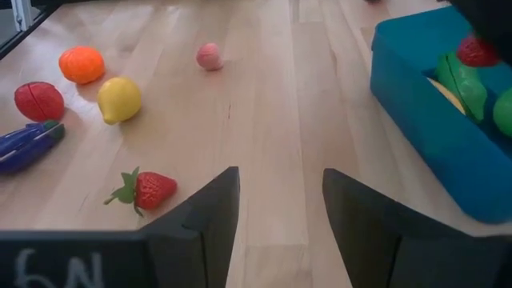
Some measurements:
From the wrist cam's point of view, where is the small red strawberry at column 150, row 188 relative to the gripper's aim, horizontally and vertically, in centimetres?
Left: 9.6 centimetres and down: 5.3 centimetres
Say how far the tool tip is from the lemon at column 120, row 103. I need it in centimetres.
Approximately 23.3 centimetres
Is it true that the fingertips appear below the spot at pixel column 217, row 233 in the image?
No
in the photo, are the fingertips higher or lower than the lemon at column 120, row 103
Lower
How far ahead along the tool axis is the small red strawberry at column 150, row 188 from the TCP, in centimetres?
Approximately 8.8 centimetres
